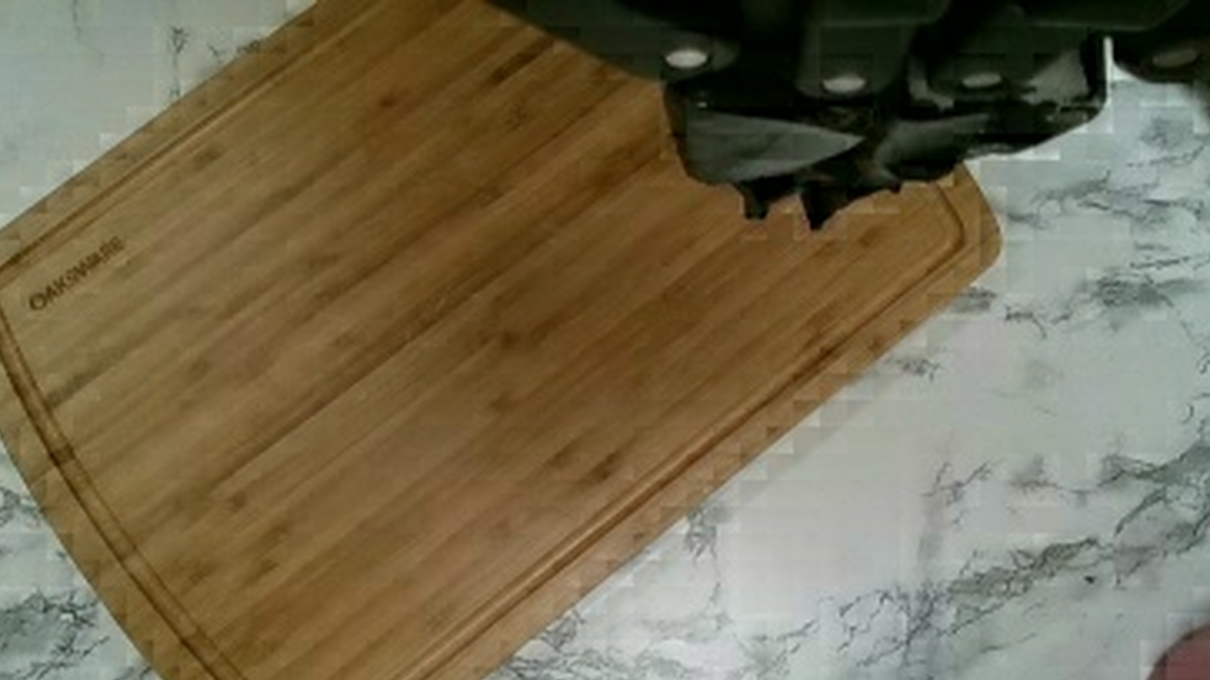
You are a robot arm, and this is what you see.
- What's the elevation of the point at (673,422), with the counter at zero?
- 1.6 centimetres.
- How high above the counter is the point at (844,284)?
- 1.8 centimetres.
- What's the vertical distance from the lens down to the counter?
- 45.9 centimetres.
